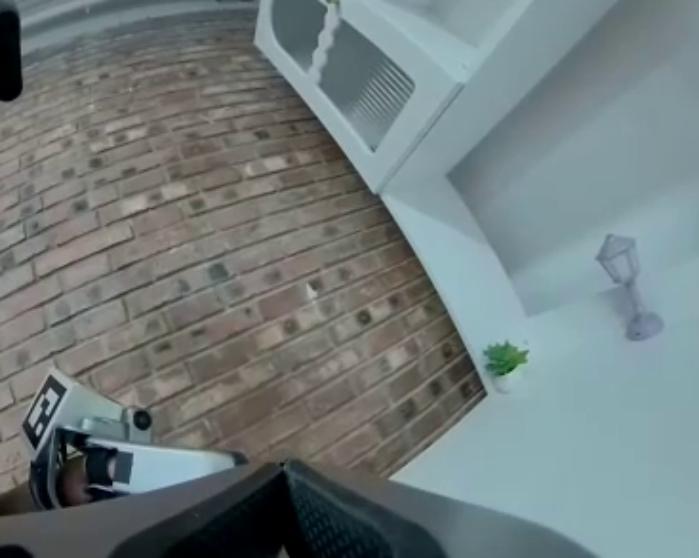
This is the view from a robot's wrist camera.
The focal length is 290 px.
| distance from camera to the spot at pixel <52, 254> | 42.2 centimetres |
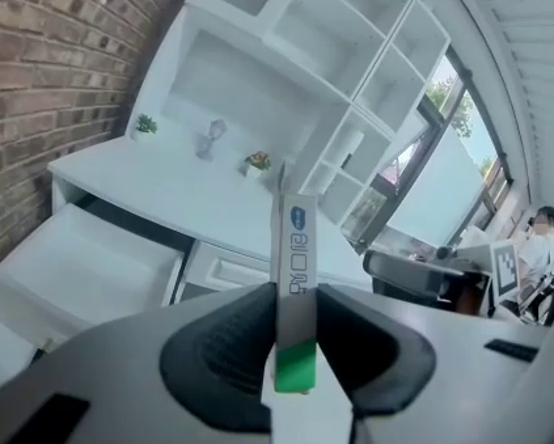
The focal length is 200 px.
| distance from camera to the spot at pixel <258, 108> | 85.8 centimetres |
